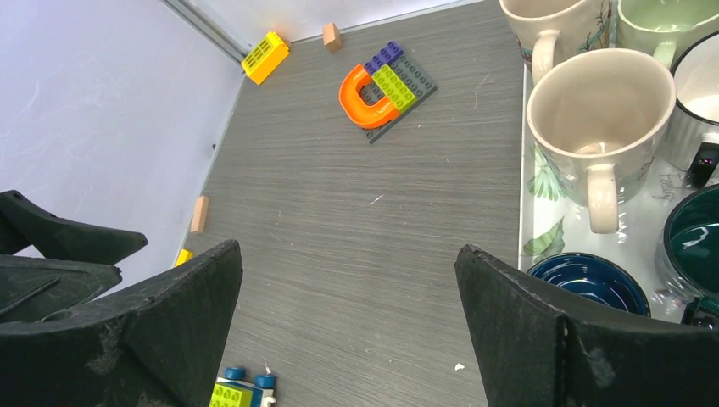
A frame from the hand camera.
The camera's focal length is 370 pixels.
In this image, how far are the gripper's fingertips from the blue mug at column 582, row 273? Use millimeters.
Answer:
Estimated at 252mm.
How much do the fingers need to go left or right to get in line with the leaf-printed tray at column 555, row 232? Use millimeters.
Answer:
Something like 214mm to the right.
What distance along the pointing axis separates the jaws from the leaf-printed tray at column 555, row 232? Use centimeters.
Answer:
Still 14.3cm.
